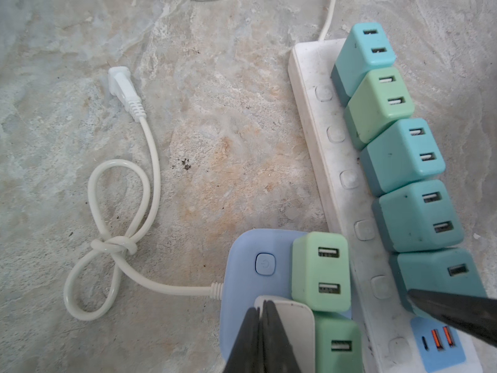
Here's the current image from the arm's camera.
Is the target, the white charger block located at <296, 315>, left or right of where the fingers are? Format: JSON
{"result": "right"}
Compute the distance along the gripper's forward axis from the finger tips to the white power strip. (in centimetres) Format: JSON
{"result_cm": 2.2}
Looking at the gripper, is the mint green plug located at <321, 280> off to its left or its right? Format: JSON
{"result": "right"}
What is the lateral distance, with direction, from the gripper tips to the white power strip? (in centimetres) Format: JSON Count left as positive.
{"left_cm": -9.1}
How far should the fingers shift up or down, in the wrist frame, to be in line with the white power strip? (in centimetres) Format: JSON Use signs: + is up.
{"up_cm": -7.4}
